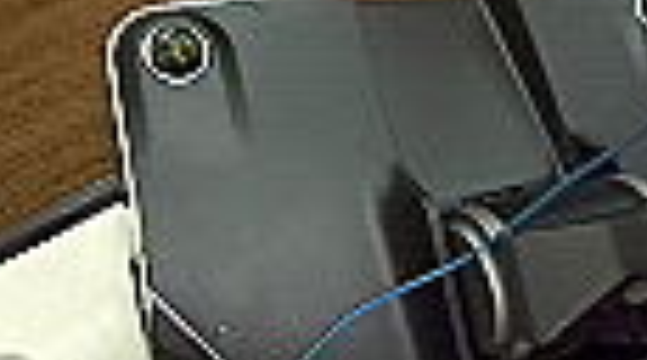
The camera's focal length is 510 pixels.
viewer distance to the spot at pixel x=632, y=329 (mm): 292
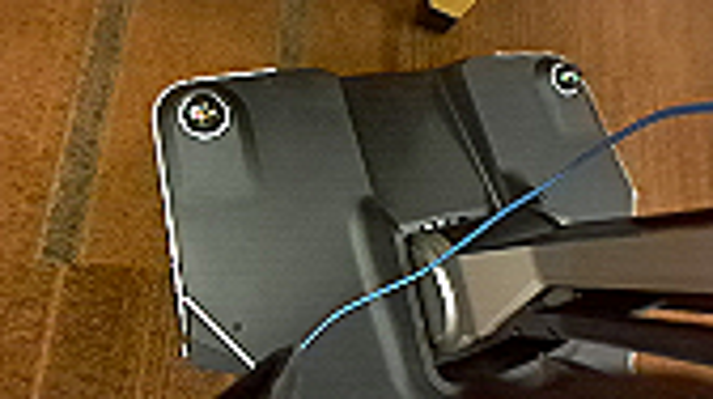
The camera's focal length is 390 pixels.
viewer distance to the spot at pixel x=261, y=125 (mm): 439
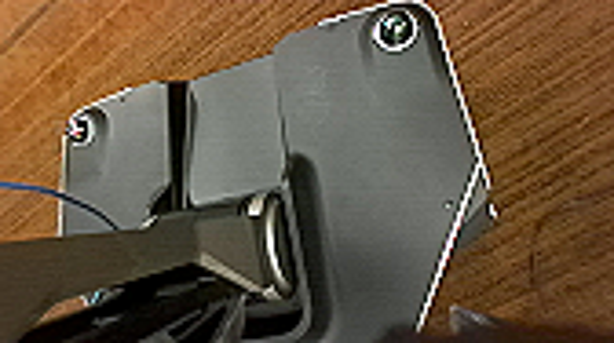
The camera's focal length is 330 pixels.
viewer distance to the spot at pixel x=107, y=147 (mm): 553
